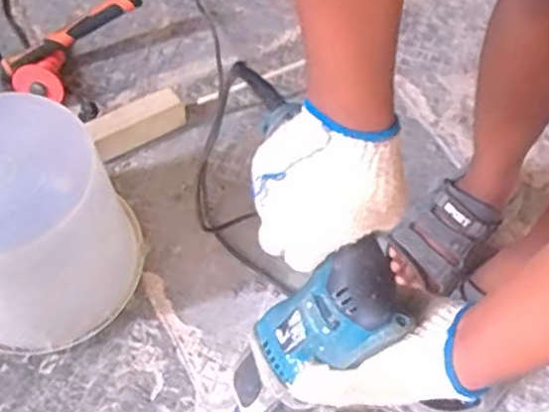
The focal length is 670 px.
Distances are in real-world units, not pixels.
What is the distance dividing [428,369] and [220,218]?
1.675 ft

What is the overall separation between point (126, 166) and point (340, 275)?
59.3 centimetres

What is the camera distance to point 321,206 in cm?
46.9

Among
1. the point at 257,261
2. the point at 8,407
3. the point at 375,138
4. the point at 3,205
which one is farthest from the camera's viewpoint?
the point at 257,261

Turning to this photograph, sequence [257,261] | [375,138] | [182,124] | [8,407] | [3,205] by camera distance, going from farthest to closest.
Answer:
1. [182,124]
2. [257,261]
3. [8,407]
4. [3,205]
5. [375,138]

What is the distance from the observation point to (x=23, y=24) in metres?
1.133

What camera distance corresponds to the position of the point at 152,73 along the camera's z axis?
1113 mm

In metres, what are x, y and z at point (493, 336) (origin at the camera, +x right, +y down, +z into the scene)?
(0.138, 0.082, 0.426)

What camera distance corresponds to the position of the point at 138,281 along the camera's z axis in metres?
0.893

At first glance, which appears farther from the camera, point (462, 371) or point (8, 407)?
point (8, 407)

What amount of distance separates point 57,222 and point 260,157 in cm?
29.6

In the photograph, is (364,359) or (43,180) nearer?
(364,359)

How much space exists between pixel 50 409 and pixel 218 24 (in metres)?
0.687

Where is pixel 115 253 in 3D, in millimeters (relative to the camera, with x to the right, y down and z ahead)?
(-200, 60, 833)

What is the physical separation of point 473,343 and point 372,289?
3.11 inches

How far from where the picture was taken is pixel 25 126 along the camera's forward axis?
749 mm

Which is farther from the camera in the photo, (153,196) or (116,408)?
(153,196)

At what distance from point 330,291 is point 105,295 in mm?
434

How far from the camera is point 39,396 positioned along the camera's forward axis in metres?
0.828

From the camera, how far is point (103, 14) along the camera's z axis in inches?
42.21

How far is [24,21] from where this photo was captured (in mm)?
1141

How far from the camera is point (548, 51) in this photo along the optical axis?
2.197 feet

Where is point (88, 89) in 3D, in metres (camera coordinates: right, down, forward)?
(-0.303, -0.189, 1.079)
